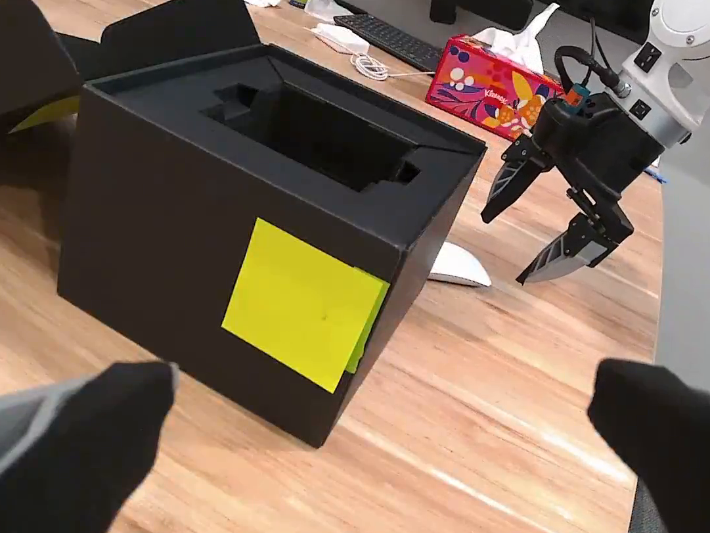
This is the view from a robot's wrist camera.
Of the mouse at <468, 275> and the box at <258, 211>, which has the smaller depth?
the box
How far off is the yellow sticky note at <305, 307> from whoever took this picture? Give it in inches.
roughly 13.7 in
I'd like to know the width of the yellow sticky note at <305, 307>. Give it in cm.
roughly 8.0 cm
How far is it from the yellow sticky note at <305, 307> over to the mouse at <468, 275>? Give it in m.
roughly 0.292 m
